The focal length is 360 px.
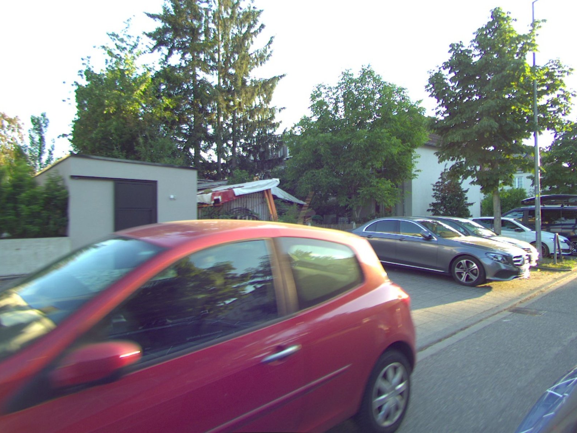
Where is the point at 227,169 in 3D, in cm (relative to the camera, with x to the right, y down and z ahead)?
(-532, -394, 3049)

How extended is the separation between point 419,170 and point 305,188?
30.6 ft

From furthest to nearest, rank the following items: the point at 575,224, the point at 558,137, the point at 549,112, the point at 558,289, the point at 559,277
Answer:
the point at 558,137 > the point at 575,224 > the point at 549,112 > the point at 559,277 > the point at 558,289

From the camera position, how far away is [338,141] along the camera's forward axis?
17.9 m

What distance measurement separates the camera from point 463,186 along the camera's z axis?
22.0 metres

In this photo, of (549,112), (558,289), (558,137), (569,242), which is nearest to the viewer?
(558,289)

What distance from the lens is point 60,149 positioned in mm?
17280

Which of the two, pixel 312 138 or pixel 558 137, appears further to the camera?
pixel 558 137

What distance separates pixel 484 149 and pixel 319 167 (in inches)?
309

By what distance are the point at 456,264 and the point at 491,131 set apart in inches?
230

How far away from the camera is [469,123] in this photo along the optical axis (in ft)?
41.5

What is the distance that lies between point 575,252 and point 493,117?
8.00m

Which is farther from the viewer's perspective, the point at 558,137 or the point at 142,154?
the point at 558,137

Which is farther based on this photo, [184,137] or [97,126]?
[184,137]

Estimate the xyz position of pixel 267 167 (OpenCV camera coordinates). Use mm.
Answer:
(-1741, -3756, 28232)

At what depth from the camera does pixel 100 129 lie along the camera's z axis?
18.3 metres

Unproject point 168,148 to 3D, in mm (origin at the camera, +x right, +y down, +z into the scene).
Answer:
(-6133, -3368, 18001)

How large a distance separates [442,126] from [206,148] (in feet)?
60.2

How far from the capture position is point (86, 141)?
701 inches

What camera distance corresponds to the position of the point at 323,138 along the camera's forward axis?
55.7 feet

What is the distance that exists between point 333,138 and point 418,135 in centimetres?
638

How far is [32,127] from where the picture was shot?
15591 millimetres

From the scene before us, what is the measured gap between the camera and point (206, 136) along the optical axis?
26.0m
